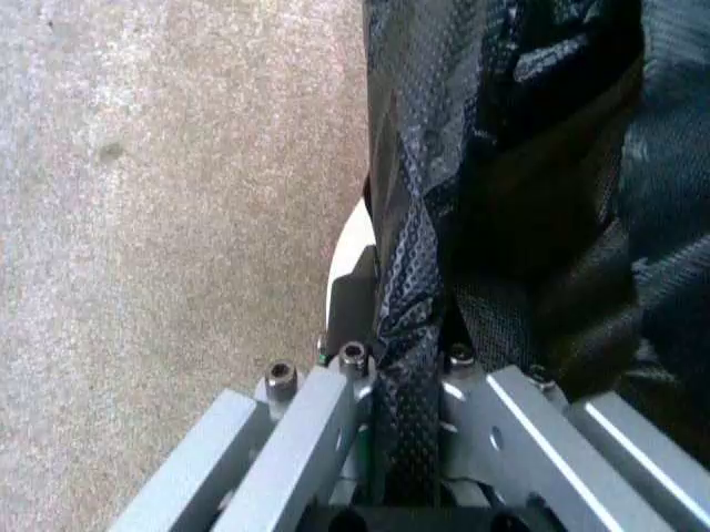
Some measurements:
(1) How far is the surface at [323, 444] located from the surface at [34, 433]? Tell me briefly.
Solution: About 0.317 metres, straight-line.
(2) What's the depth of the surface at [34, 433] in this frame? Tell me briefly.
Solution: Depth: 0.271 metres.
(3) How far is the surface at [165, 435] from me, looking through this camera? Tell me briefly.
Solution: Looks like 0.293 metres.
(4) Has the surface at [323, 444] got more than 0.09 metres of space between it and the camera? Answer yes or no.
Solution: No.
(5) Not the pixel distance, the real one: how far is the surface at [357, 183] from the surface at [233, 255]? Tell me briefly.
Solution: roughly 0.126 metres
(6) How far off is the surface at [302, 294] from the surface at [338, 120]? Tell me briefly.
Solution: Around 0.131 metres.
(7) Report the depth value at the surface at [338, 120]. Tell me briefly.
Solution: That's 0.346 metres.
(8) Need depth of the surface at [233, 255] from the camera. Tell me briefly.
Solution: Around 0.317 metres.
